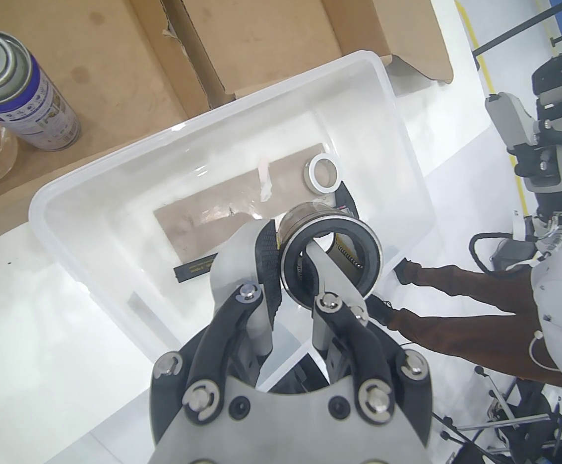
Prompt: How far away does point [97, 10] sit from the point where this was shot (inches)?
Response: 8.1 inches

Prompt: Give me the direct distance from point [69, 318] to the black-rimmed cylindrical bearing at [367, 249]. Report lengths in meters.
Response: 0.260 meters

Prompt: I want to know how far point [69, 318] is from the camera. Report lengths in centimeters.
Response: 20.6 centimeters

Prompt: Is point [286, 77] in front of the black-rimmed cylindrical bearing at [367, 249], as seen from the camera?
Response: No

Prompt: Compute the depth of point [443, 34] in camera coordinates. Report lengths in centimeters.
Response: 41.7 centimeters

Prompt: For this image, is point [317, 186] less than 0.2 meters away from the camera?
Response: No

